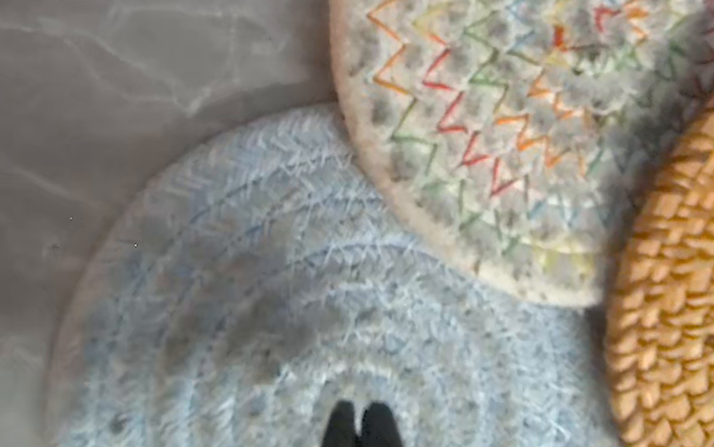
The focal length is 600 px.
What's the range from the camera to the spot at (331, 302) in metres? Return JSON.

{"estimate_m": 0.120}

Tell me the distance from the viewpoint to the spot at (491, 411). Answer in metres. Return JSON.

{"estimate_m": 0.131}

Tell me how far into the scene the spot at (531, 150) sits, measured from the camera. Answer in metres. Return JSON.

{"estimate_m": 0.108}

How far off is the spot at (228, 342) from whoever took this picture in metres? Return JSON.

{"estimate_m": 0.118}

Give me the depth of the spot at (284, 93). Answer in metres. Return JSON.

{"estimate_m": 0.107}

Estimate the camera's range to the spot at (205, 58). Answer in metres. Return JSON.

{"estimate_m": 0.103}

